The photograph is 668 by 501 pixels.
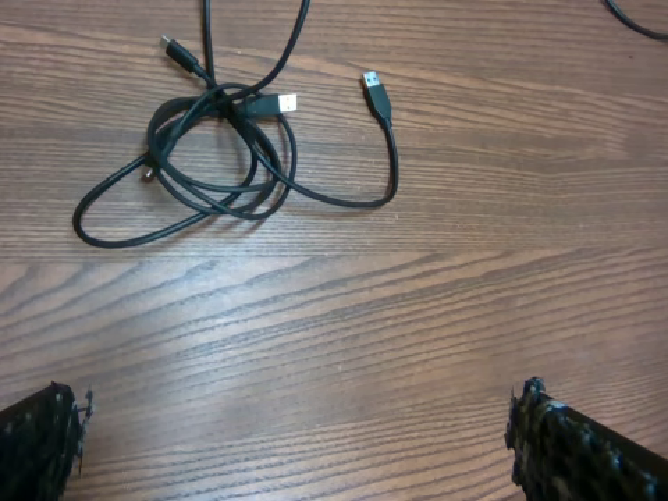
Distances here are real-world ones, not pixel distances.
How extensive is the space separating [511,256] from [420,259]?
0.091 m

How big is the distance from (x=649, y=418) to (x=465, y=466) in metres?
0.204

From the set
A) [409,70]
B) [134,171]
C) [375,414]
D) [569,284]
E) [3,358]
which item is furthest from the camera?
[569,284]

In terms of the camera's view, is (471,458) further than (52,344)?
Yes

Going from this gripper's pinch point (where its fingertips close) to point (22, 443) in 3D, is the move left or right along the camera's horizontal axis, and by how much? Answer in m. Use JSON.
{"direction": "left", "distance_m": 0.046}

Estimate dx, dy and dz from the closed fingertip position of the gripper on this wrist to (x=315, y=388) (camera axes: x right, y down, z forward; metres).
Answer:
(-0.006, 0.064, 0.226)

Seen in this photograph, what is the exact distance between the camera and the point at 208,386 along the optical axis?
29.4 centimetres

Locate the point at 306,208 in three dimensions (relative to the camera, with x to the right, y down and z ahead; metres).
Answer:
(-0.021, -0.032, 0.341)

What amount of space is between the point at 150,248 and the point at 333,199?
137 mm

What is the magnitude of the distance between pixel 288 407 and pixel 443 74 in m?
0.312

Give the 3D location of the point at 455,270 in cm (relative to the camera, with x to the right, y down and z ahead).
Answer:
(10.0, 1.7, 38.2)

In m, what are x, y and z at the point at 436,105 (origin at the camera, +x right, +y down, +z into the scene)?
(0.089, -0.128, 0.403)

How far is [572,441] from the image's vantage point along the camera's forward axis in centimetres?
8.0

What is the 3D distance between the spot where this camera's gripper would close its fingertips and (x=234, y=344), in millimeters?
221

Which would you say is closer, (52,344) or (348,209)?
(52,344)

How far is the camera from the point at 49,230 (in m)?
0.273

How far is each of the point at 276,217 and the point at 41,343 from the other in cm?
17.2

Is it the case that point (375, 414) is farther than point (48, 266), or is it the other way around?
point (375, 414)

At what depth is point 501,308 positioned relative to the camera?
0.392 metres

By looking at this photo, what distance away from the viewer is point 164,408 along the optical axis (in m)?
0.282

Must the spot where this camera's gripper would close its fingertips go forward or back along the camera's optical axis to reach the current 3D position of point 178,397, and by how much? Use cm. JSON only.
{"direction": "forward", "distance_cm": 19.1}

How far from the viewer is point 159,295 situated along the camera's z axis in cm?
29.2

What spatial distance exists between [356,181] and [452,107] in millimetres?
123

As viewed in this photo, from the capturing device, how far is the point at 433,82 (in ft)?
1.331

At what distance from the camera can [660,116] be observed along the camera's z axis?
513 millimetres

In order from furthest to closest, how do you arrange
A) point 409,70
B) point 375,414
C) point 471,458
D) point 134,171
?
point 409,70
point 471,458
point 375,414
point 134,171

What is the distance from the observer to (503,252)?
0.403 meters
